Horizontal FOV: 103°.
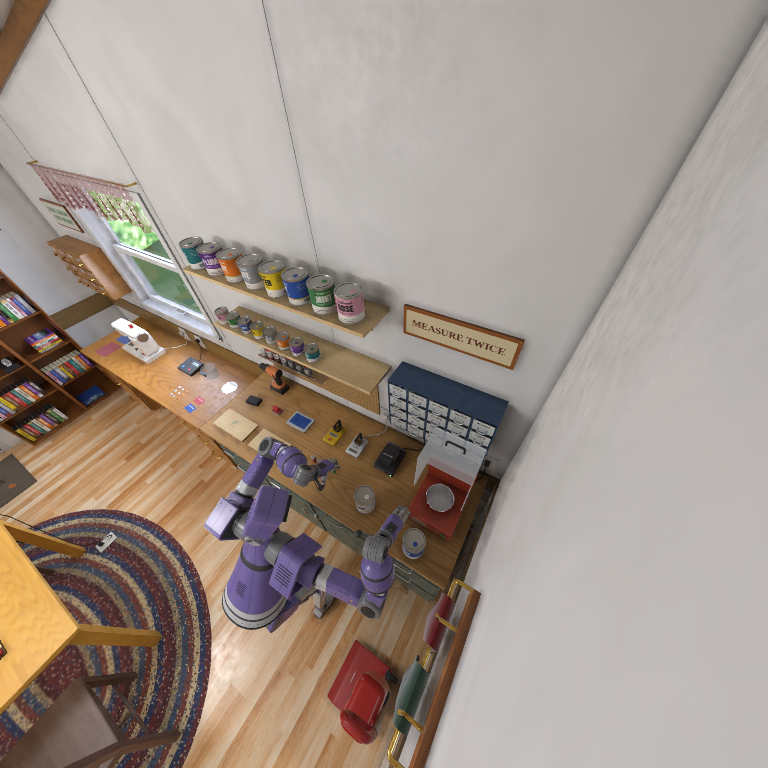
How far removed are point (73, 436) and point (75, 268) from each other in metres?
1.672

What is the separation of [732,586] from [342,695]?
236.1 centimetres

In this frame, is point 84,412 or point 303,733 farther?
point 84,412

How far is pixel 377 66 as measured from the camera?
0.747 m

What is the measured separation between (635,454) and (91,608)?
10.811 ft

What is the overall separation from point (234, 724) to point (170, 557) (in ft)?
3.777

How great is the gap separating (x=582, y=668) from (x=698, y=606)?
0.131 metres

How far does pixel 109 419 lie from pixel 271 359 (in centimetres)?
254.5

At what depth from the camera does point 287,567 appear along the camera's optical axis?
44.37 inches

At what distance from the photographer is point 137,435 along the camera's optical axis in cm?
308.6

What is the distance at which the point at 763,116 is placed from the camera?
1.091ft

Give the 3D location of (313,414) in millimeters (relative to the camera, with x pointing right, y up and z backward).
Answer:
(-472, -204, -2052)

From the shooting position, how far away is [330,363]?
1.538 m

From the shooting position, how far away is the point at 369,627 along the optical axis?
2.007 meters

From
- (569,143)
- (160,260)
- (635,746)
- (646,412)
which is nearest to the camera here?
(635,746)

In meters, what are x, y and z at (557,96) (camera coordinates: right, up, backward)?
(0.354, 0.587, -0.625)

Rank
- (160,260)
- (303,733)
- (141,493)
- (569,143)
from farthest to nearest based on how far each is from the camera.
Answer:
(141,493), (160,260), (303,733), (569,143)

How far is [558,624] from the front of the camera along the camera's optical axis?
310mm

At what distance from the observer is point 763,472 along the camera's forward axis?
15.8cm

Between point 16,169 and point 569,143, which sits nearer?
point 569,143

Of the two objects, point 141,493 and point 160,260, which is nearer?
point 160,260

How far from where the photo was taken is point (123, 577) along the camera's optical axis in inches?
88.81

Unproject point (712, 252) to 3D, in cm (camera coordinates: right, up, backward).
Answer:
(34.0, 13.6, -31.7)
